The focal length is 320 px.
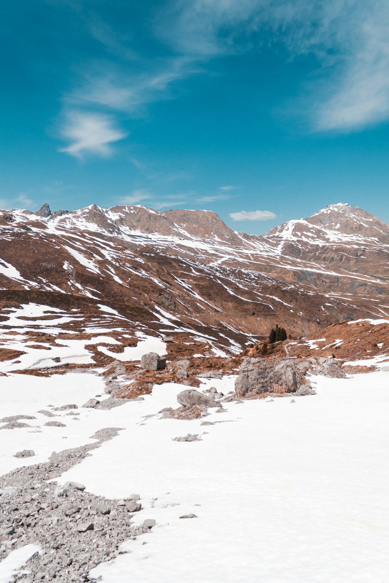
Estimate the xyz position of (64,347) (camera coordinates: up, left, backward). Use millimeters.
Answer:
(-12730, 29467, -71562)

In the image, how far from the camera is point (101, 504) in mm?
11961

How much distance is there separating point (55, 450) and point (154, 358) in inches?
1269

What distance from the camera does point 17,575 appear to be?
334 inches

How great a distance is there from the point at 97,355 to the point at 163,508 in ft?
207

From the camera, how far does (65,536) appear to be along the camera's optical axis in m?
10.4

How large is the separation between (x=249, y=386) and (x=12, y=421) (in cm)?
2415

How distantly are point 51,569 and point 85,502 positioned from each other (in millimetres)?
4443

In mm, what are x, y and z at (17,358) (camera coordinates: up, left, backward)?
(-13026, 34321, -61344)

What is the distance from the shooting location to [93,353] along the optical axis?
7194 centimetres

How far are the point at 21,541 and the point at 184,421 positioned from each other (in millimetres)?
17794

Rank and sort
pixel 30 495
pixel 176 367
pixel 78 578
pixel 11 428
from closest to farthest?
pixel 78 578
pixel 30 495
pixel 11 428
pixel 176 367

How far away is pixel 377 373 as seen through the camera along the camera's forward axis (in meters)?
38.0

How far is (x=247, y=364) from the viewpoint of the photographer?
4003cm

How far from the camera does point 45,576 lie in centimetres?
833

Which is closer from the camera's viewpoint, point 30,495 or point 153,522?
point 153,522

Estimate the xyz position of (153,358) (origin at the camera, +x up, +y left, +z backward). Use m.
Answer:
(-11.57, 7.04, -54.19)

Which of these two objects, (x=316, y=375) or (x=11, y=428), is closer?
(x=11, y=428)

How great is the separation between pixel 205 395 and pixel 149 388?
11.1 meters

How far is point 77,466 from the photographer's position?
18234mm

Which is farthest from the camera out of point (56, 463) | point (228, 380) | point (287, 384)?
point (228, 380)

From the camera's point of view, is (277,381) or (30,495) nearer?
(30,495)

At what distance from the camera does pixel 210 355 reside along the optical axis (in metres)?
76.1
